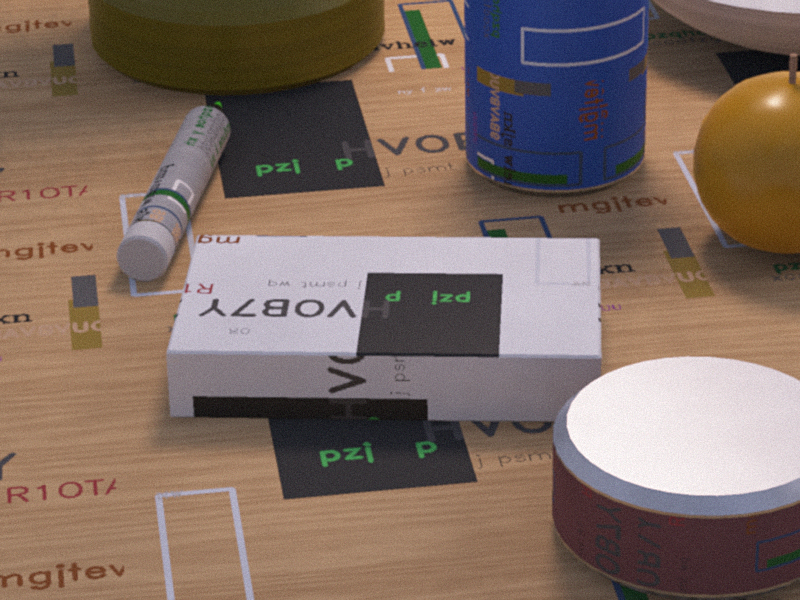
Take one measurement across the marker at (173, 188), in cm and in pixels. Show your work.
Physical size ≈ 1.8 cm
Edges: (153, 179), (198, 201)
Size in the image = √((198 - 153)² + (201 - 179)²) = 50 px
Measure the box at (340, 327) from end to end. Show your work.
Physical size ≈ 13.4 cm
Edges: (173, 326), (600, 330)
Size in the image = √((600 - 173)² + (330 - 326)²) = 427 px
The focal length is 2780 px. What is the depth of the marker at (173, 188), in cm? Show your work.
Distance from the camera = focal length × physical size / size in the image = 2780 × 1.8 / 50 = 100.1 cm
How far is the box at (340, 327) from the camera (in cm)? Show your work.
Distance from the camera = focal length × physical size / size in the image = 2780 × 13.4 / 427 = 87.2 cm
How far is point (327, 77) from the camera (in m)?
1.10
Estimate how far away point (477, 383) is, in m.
0.86
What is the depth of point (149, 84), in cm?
109.6
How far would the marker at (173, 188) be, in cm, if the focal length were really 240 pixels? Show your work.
Distance from the camera = focal length × physical size / size in the image = 240 × 1.8 / 50 = 8.6 cm
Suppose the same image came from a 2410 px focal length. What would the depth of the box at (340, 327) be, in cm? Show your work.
Distance from the camera = focal length × physical size / size in the image = 2410 × 13.4 / 427 = 75.6 cm
